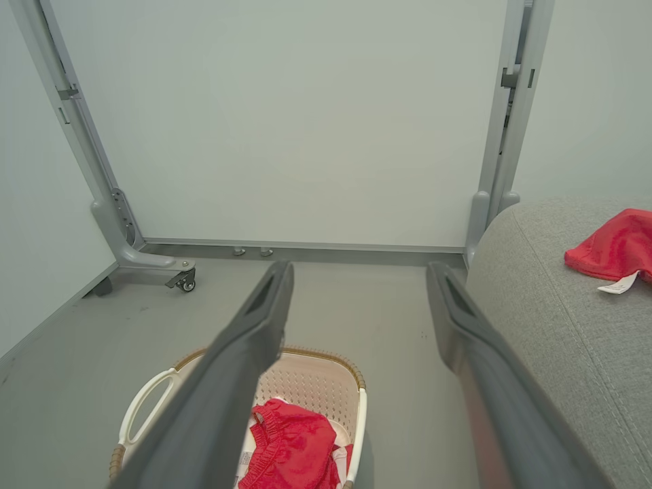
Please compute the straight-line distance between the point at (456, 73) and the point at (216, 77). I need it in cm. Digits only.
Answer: 49.7
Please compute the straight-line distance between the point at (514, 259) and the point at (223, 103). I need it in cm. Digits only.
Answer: 66.5
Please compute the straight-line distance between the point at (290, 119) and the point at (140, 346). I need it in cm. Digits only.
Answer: 59.3
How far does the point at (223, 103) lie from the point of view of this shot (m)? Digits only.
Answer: 0.749
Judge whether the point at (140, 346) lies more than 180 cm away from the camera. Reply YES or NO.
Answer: NO
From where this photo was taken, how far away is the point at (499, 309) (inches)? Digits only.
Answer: 15.4
